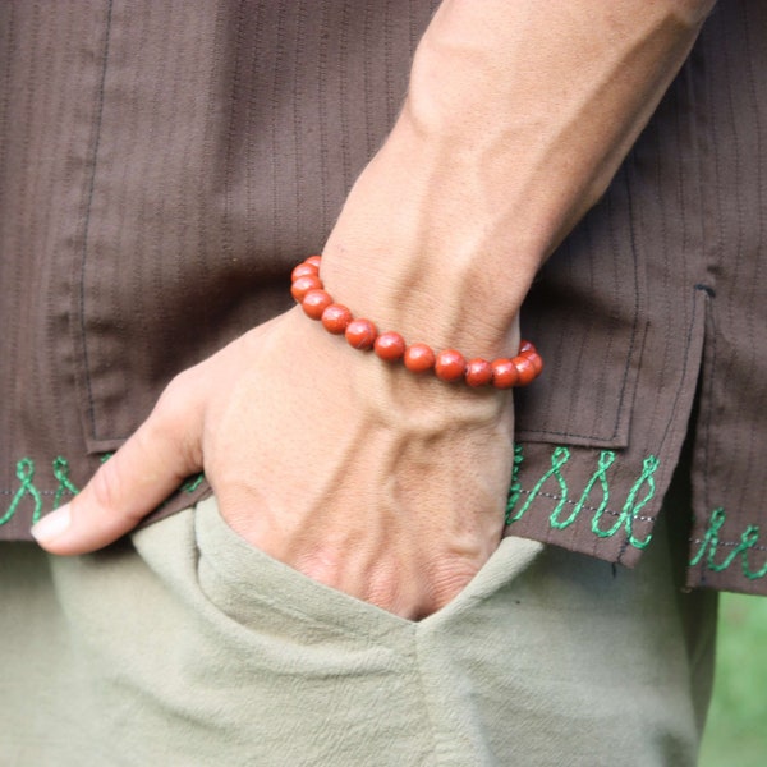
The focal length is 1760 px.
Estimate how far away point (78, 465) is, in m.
0.533
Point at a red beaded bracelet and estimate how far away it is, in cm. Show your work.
Location: (398, 345)
Edges: (290, 292), (526, 384)
Size in the image = sqrt((526 - 290)**2 + (384 - 292)**2) = 253 px
Actual size ~ 6.9 cm
Distance = focal length * actual size / size in the image = 1760 * 6.9 / 253 = 48.0 cm
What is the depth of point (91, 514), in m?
0.513
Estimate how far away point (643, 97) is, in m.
0.484
